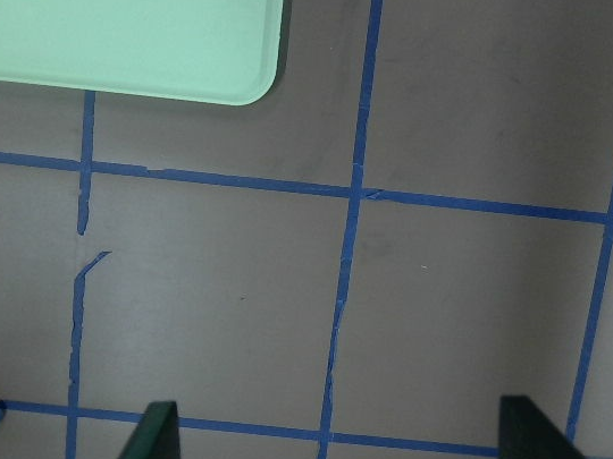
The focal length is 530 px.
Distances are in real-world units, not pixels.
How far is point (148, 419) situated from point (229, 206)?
0.352 meters

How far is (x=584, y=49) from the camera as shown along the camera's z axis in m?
0.465

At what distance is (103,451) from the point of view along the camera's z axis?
50.7 centimetres

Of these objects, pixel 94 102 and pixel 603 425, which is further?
pixel 603 425

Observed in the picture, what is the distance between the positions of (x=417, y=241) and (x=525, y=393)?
183mm

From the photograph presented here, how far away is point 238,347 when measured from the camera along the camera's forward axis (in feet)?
1.627

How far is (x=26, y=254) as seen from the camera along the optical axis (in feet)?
1.568

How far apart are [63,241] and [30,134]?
100mm

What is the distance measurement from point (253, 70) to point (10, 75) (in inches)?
8.35

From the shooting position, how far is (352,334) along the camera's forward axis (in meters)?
0.497

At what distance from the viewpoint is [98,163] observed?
468 mm

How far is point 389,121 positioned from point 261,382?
0.886 ft

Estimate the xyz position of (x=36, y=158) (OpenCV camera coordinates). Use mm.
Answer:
(-242, -64, 466)

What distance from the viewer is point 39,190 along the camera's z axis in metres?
0.470

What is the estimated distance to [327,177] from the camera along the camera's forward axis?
475 mm

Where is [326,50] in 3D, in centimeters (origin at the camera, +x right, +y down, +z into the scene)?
(1.7, -15.7, 45.9)

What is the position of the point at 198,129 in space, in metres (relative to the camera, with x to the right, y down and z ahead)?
(-0.096, -0.089, 0.466)

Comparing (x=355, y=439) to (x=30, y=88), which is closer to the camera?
(x=30, y=88)

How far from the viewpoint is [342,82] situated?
18.25 inches

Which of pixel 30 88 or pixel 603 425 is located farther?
pixel 603 425

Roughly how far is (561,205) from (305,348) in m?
0.269
